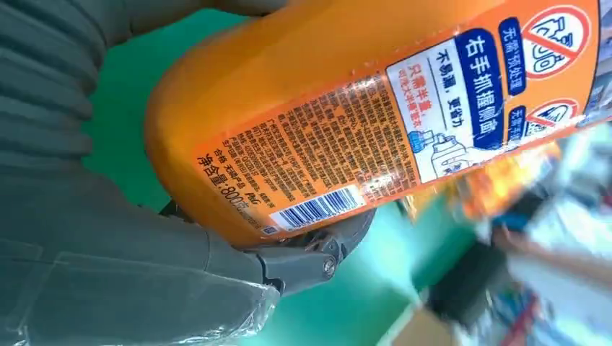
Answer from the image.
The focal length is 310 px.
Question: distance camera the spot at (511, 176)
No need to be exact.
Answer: 56 cm

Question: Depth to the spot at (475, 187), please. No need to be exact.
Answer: 55 cm

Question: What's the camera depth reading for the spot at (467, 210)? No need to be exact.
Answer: 59 cm

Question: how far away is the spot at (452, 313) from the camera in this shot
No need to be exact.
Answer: 77 cm

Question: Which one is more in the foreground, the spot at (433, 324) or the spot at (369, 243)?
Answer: The spot at (369, 243)

